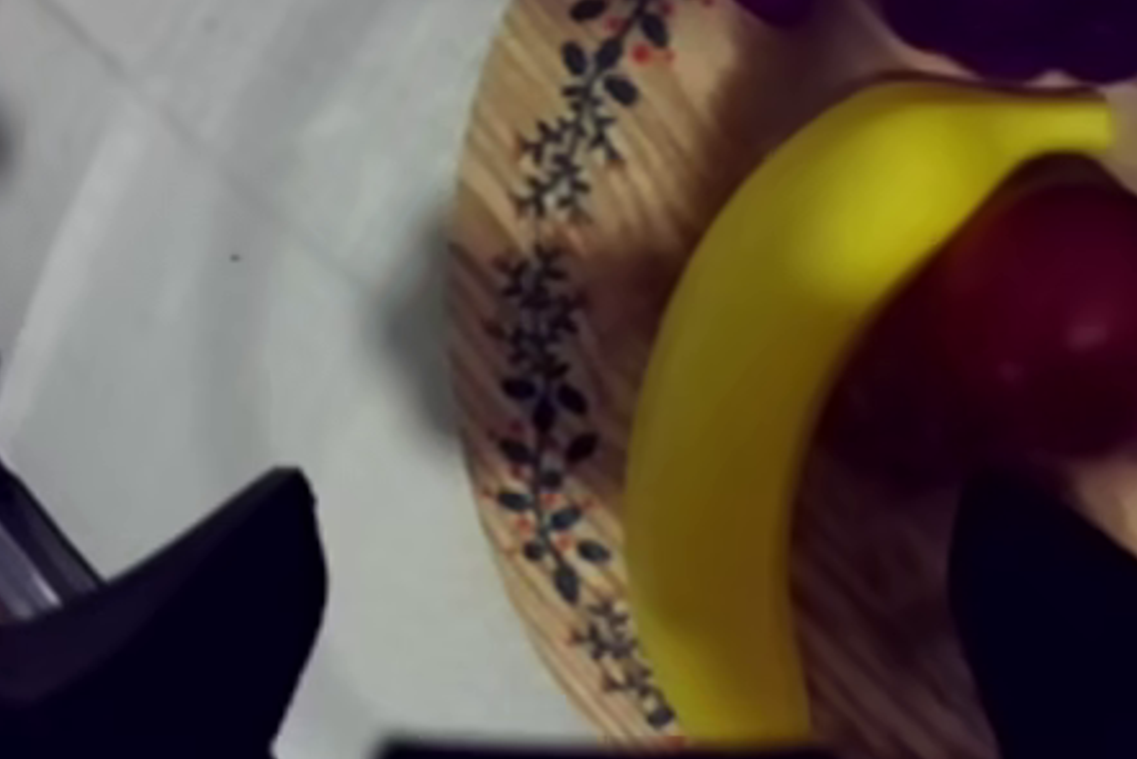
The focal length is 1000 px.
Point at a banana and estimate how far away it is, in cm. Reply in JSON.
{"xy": [855, 201], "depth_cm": 16.3}
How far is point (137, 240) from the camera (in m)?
0.24
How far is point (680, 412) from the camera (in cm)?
16.9
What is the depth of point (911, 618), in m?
0.20
